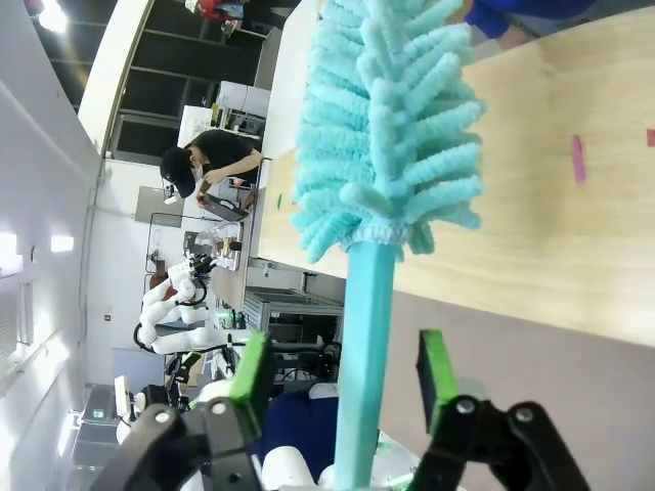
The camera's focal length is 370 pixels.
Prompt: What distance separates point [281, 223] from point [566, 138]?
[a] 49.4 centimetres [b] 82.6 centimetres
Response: a

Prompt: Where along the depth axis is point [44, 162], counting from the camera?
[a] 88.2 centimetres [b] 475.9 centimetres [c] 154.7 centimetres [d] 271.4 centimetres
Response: d

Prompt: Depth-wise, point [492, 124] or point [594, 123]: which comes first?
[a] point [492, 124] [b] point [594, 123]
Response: b

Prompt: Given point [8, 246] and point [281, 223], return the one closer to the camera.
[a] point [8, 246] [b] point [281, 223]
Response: b

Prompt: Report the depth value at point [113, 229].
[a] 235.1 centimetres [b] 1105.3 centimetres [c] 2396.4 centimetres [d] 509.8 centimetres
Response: d

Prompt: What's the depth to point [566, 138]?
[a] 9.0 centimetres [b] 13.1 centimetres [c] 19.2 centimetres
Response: c

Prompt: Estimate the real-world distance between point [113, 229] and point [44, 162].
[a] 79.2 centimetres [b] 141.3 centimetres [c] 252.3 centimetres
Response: c

